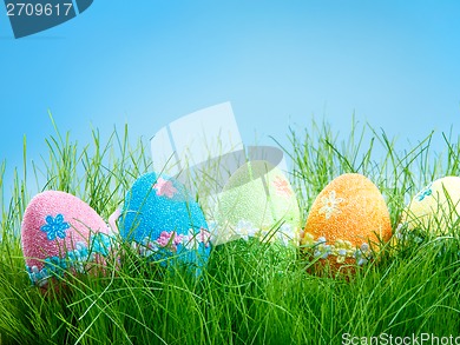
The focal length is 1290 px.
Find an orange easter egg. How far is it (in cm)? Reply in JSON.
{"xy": [346, 223], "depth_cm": 70.6}
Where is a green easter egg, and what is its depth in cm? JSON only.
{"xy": [258, 206], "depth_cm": 71.1}
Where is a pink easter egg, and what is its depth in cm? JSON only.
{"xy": [61, 237], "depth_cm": 67.9}
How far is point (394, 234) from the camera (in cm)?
71.8
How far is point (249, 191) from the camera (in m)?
0.713
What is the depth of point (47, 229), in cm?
67.9
